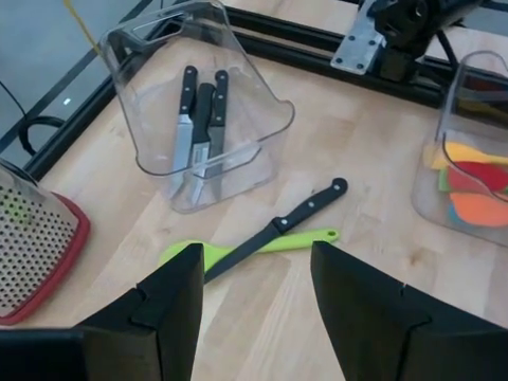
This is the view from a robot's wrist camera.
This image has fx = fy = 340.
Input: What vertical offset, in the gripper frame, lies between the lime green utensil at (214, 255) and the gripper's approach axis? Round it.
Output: Down 14 cm.
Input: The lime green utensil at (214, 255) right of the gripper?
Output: No.
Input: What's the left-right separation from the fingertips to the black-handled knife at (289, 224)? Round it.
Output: Right 6 cm.
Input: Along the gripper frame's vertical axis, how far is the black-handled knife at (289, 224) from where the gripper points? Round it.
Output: Down 11 cm.
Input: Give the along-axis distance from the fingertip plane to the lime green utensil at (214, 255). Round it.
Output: 24 cm.
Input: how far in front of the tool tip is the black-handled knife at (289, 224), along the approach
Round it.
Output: 25 cm.
